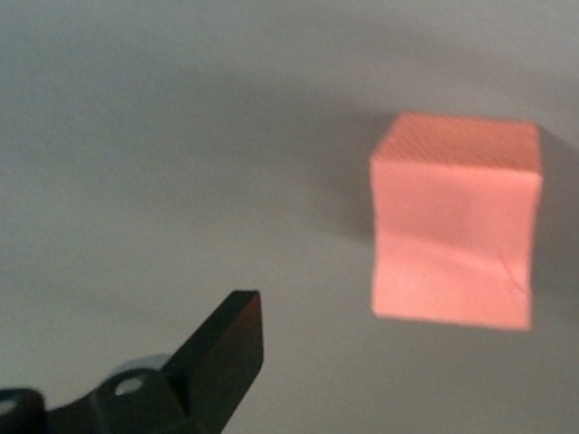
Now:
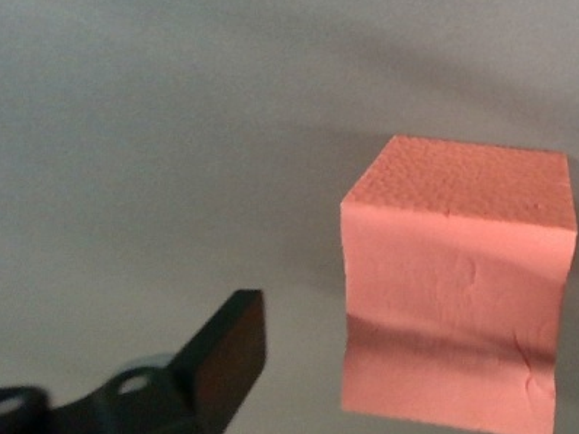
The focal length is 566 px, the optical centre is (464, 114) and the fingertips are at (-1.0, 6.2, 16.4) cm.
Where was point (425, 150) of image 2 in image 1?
[427, 122]
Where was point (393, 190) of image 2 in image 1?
[407, 150]
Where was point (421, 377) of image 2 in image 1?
[431, 285]
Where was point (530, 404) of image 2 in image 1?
[512, 303]
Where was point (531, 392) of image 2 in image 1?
[512, 294]
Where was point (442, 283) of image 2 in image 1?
[446, 215]
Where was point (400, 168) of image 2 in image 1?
[410, 135]
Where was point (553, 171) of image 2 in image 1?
[525, 136]
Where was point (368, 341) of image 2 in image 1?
[392, 258]
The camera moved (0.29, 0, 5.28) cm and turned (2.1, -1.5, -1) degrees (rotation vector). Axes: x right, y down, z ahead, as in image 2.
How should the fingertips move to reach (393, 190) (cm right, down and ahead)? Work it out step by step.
Match in image 1: (407, 150)
Lens distortion: small
Without the rotation = (407, 150) rotated by (-2.1, 1.5, 1) degrees = (421, 170)
Disparity in x = 421 − 393 = 28 px
Pixels from centre = 421 − 464 = -43 px
Depth = (focal length × move right − pixels from centre × move ahead) / disparity = (566 × 0.29 − (-43) × 5.28) / 28 = (164.14 − (-227.04)) / 28 = 391.18 / 28 = 14.0 cm
Right of the camera = (x − centre x) × depth / focal length = (393 − 464) × 14.0 / 566 = -1.8 cm
Down from the camera = (y − centre y) × depth / focal length = (190 − 114) × 14.0 / 566 = 1.9 cm
From the fingertips = (right, down, depth) − fingertips = (-1.8, 1.9, 14.0) − (-1.0, 6.2, 16.4) = (-0.8, -4.3, -2.4) cm
If I closed now, would that point be between the fingertips? no
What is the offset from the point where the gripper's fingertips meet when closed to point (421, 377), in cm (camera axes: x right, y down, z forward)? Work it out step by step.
Match in image 1: (431, 285)
Lens distortion: small
Without the rotation = (431, 285) rotated by (-2.1, 1.5, 1) degrees = (442, 307)
Disparity in y = 307 − 377 = -70 px
Pixels from centre = 307 − 114 = 193 px
Depth = (focal length × move down − pixels from centre × move ahead) / disparity = (566 × 0 − 193 × 5.28) / (-70) = (0 − 1019.04) / (-70) = -1019.04 / (-70) = 14.6 cm
Right of the camera = (x − centre x) × depth / focal length = (421 − 464) × 14.6 / 566 = -1.1 cm
Down from the camera = (y − centre y) × depth / focal length = (377 − 114) × 14.6 / 566 = 6.8 cm
From the fingertips = (right, down, depth) − fingertips = (-1.1, 6.8, 14.6) − (-1.0, 6.2, 16.4) = (-0.1, 0.6, -1.8) cm
If I closed now, would that point be between the fingertips? yes
